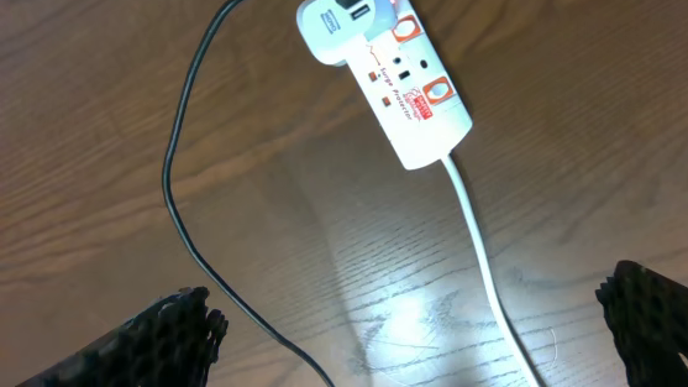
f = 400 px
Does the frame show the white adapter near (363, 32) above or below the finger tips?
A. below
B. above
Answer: B. above
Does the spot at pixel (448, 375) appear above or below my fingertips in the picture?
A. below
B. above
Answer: A. below
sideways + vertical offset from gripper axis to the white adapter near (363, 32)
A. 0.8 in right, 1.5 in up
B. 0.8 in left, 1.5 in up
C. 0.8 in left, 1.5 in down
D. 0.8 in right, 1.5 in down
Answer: B. 0.8 in left, 1.5 in up
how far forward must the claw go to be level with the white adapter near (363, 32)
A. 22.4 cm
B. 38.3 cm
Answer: A. 22.4 cm
